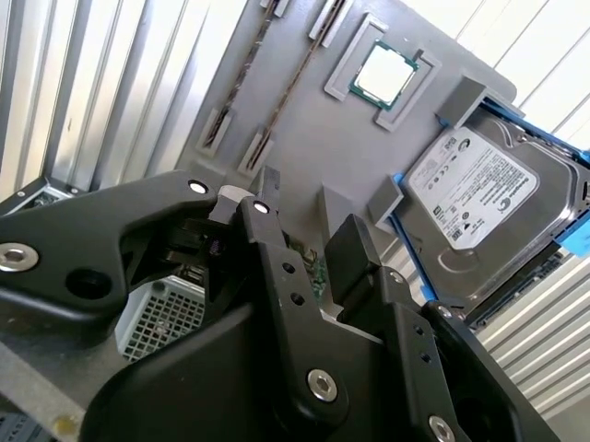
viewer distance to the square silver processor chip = 260 mm
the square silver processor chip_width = 35 mm
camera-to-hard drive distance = 211 mm
